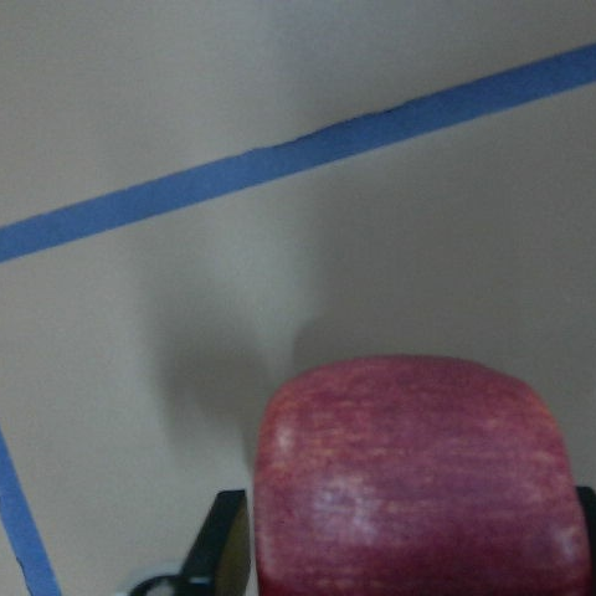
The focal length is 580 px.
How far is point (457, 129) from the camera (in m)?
0.160
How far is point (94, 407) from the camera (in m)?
0.173
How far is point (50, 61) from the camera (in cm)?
16.1
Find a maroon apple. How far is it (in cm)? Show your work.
Pixel: (412, 477)
Edge pixels: (255, 476), (570, 476)
Span in pixels = 570 − 255 = 315 px
Physical span ≈ 7.3 cm
Depth = focal length × physical span ÷ span in pixels = 580 × 7.3 ÷ 315 = 13.4 cm
